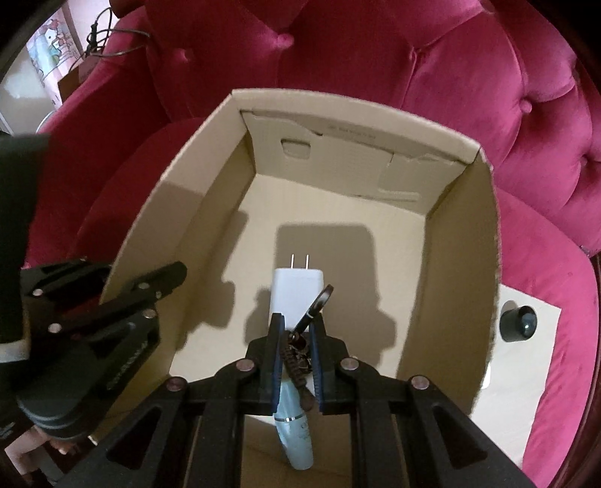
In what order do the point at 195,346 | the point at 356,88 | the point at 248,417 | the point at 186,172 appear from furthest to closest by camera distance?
the point at 356,88 → the point at 195,346 → the point at 248,417 → the point at 186,172

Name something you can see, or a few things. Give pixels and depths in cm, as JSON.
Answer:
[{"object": "brown braided keychain", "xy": [301, 357], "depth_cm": 12.4}, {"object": "open brown cardboard box", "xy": [485, 240], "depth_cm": 10.8}, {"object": "white plug-in charger", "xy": [297, 289], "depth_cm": 18.2}]

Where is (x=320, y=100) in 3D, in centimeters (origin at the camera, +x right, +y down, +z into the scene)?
(1.8, -12.2, 14.7)

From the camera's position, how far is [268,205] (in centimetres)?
24.5

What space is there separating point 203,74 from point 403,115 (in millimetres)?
352

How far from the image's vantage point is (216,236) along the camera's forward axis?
0.221m

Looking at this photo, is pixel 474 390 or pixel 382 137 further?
pixel 382 137

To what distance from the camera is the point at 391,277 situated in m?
0.207

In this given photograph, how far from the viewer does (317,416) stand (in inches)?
6.54

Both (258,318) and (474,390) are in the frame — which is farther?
(258,318)

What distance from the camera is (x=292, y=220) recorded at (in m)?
0.236

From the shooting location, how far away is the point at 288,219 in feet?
0.778

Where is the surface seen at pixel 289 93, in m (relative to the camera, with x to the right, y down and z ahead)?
(-0.006, -0.131, 0.149)

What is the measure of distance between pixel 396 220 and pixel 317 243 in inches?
3.51

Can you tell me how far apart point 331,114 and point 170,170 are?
0.128 metres

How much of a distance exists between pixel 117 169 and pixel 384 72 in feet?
1.541

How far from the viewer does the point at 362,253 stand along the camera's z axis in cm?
21.8

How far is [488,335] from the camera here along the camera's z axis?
83 mm
